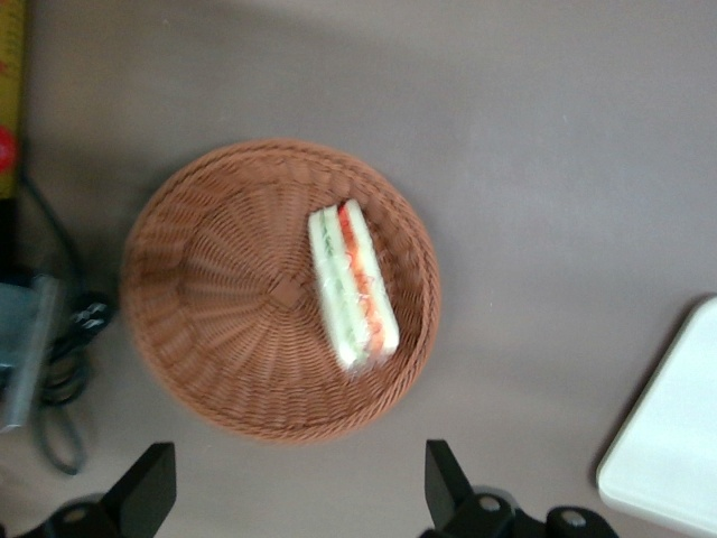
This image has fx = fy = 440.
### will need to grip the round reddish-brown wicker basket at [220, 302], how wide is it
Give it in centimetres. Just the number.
28.8

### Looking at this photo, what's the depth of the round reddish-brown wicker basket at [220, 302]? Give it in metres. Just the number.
0.431

